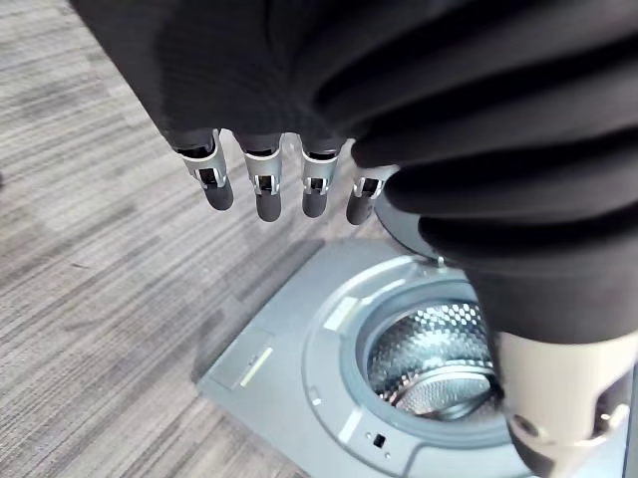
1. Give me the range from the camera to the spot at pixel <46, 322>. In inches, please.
18.0
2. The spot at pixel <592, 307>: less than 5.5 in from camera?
Yes.
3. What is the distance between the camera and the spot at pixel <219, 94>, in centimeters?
7.6
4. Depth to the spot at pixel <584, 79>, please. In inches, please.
1.8
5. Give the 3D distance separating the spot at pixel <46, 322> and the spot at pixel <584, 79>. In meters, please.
0.641
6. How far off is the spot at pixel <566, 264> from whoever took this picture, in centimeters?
6.6
